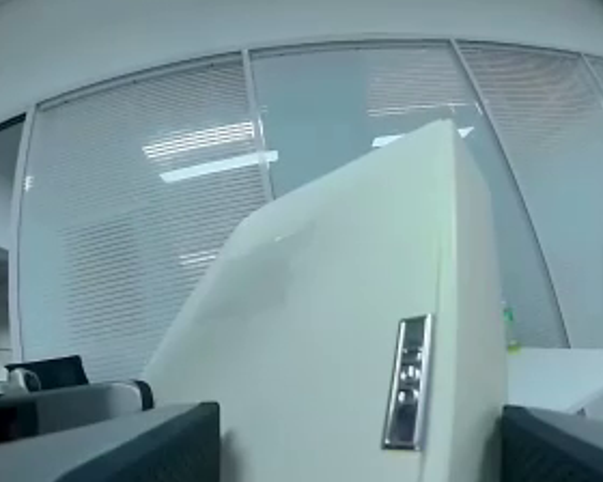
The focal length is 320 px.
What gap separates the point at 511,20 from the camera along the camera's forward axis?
1564mm

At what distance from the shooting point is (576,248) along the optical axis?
46.00 inches

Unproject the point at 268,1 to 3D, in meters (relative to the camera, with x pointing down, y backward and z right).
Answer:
(-1.286, -1.548, -0.215)

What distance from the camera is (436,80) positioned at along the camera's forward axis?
1.431 metres

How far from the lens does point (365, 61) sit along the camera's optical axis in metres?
1.455

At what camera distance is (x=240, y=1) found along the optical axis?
1.548 metres

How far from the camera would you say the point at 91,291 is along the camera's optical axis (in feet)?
3.754

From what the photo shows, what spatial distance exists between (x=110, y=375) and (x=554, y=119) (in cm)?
235.1

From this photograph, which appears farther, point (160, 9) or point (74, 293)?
point (160, 9)

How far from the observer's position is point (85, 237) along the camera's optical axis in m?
1.205

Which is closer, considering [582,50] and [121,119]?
[121,119]

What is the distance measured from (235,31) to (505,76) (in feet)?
4.689

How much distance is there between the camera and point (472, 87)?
1.418m

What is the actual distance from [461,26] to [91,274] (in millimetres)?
2184

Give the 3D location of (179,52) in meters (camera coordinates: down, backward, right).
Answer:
(-0.902, -1.443, -0.606)

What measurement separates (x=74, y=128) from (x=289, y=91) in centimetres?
100.9

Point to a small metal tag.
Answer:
[408, 381]

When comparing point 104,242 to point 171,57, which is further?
point 171,57
